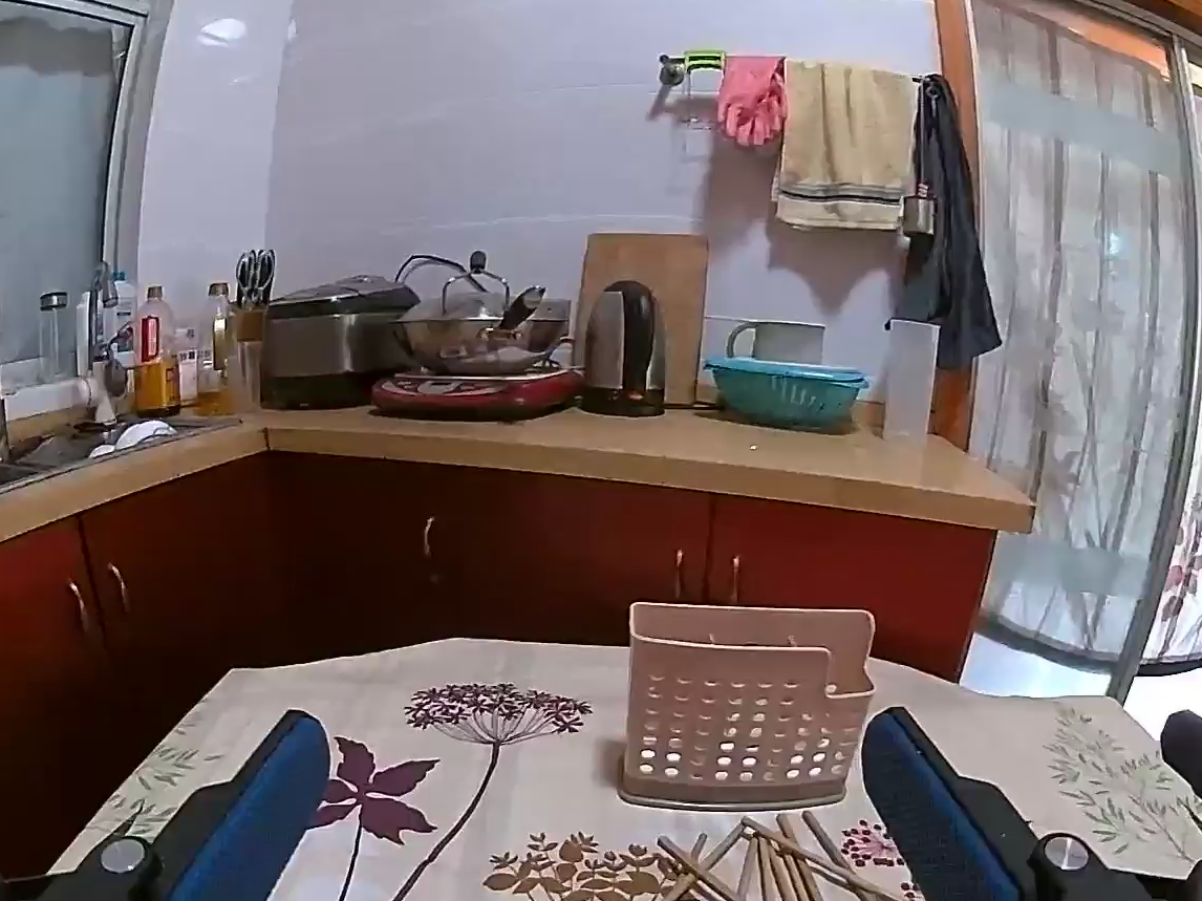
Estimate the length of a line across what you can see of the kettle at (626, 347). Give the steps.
Physical size ≈ 14.1 cm
Opposite edges: (583, 345), (665, 350)
Size in pixels = √((665 − 583)² + (350 − 345)²) = 82 px
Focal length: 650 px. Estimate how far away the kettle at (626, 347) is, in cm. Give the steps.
Distance from the camera = focal length × physical size / size in pixels = 650 × 14.1 / 82 = 111.8 cm
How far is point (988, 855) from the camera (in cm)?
6.8
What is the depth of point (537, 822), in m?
0.440
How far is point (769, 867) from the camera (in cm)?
39.0
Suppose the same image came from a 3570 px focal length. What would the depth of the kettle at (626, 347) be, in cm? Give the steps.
Distance from the camera = focal length × physical size / size in pixels = 3570 × 14.1 / 82 = 613.9 cm
